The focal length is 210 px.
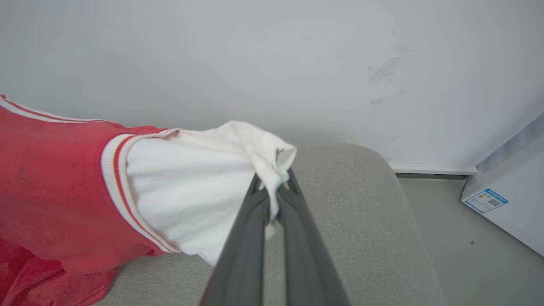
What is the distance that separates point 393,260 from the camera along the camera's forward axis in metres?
0.321

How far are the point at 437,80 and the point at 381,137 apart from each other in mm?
219

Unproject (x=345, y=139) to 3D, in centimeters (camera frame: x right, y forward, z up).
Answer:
(24.6, 68.6, 3.6)

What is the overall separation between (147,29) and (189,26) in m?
0.090

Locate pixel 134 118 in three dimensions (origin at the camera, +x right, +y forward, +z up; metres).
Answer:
(-0.404, 0.602, 0.094)

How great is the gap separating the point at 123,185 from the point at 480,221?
3.035 ft

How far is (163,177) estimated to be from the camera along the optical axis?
13.6 centimetres

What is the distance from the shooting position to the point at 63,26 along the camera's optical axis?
0.411m

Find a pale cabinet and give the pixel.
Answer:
(510, 170)

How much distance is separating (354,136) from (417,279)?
0.444m

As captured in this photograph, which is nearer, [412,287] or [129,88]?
[412,287]

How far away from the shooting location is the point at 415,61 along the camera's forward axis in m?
0.488

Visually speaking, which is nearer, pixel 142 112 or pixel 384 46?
pixel 384 46

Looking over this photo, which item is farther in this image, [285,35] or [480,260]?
[480,260]

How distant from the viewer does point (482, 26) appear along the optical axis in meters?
0.425

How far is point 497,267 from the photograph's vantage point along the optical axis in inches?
20.54

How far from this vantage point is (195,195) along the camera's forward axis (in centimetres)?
13.5

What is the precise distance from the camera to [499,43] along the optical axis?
17.70 inches

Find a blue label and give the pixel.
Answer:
[485,200]
